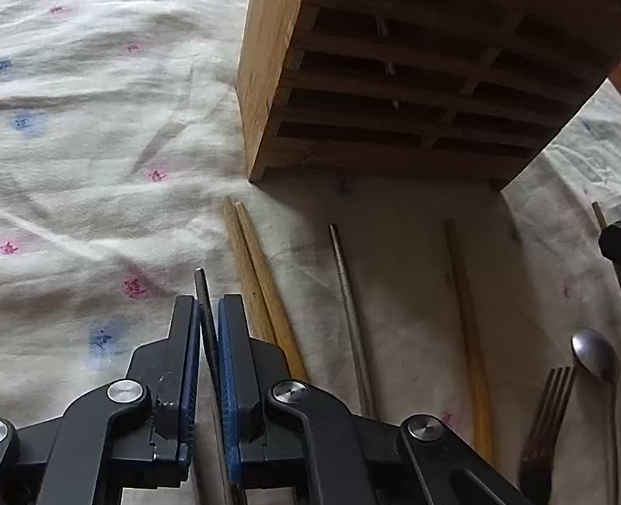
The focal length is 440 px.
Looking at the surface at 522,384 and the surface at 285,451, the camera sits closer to the surface at 285,451.
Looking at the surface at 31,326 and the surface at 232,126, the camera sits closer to the surface at 31,326.
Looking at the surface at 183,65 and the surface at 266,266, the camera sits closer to the surface at 266,266.
